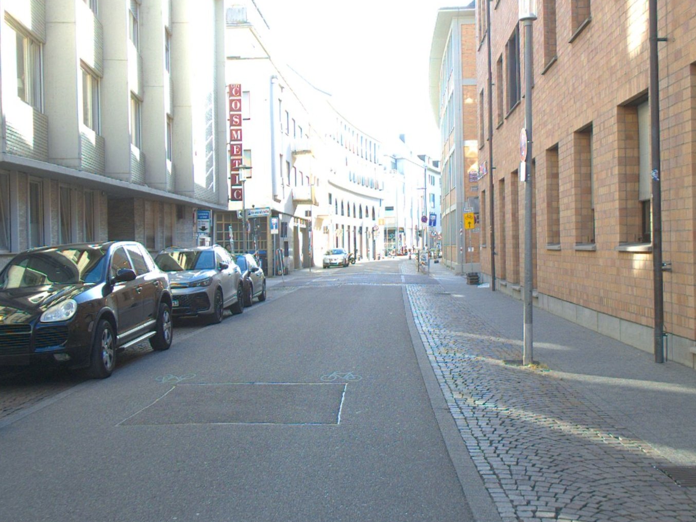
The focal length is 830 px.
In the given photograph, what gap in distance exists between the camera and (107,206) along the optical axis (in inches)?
867

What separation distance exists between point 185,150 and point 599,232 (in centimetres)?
1781

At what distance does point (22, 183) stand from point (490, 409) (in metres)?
11.5

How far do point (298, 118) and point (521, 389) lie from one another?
51945 millimetres

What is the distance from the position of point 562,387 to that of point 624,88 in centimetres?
541

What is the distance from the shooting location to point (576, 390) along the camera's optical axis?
896 cm

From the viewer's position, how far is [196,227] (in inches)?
1165

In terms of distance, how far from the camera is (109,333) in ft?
34.5

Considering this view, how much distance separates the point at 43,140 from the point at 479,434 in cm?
1324

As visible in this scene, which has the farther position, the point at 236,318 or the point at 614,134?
the point at 236,318

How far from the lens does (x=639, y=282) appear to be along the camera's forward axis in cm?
1206

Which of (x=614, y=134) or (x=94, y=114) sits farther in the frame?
(x=94, y=114)

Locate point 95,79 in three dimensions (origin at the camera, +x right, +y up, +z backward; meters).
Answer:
(-6.40, 4.39, -21.05)

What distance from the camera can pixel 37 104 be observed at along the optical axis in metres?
17.6

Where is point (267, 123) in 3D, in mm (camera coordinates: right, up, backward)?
(-4480, 7337, -46395)

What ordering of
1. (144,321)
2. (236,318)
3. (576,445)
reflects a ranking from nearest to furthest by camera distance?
(576,445), (144,321), (236,318)

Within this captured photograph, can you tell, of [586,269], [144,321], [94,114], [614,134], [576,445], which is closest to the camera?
[576,445]

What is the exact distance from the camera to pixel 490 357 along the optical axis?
11.5 meters

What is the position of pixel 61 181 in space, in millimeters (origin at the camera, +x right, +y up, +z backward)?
(-6324, 1662, -18347)

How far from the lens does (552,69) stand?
58.9ft

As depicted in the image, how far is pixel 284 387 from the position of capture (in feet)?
30.9

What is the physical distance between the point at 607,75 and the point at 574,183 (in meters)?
3.01

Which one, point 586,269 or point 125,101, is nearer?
point 586,269
